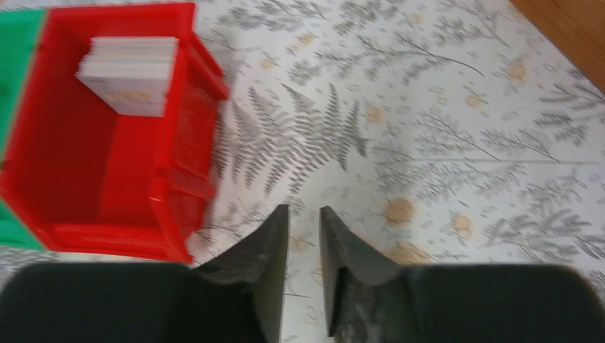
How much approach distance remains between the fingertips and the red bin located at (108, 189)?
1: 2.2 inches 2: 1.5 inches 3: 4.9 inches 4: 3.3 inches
4
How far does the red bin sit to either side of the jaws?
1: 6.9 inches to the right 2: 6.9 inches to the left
2
